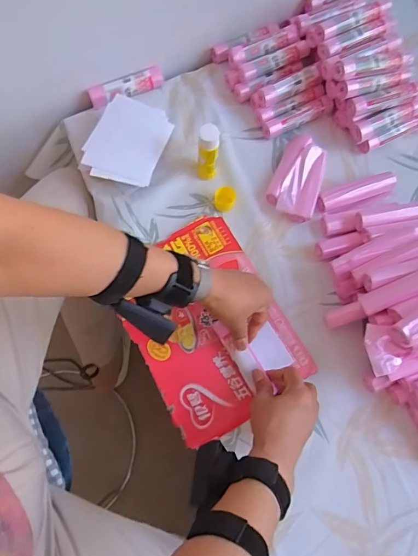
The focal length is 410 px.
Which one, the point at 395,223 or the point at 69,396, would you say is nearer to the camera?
the point at 395,223

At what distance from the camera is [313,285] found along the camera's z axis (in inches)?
23.57

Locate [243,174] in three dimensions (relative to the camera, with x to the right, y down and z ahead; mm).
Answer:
(54, -162, 643)

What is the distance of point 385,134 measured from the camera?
25.63 inches

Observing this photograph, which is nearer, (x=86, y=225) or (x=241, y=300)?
(x=86, y=225)

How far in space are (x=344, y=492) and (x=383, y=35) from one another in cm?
66.1

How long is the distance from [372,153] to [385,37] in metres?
0.169

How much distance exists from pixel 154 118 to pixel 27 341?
360 mm

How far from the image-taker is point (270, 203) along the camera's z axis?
2.063ft

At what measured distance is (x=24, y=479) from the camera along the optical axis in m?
0.381

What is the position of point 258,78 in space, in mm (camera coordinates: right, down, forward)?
(79, -320, 659)

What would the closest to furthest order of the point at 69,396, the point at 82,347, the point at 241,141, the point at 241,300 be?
the point at 241,300 → the point at 241,141 → the point at 82,347 → the point at 69,396

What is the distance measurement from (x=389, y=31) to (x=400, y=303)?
16.75 inches

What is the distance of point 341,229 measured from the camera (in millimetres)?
612

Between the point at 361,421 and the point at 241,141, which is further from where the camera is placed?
the point at 241,141

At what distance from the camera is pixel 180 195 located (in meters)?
0.634

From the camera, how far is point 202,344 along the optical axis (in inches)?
22.51

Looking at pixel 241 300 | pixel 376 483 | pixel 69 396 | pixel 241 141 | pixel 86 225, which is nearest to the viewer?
pixel 86 225

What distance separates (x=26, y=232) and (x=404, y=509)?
22.05 inches

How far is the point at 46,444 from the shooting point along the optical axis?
56.2 centimetres

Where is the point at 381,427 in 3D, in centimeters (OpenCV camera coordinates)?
(23.6, 20.5, 56.3)

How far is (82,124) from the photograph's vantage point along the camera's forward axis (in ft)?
2.198

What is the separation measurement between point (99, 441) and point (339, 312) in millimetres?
692
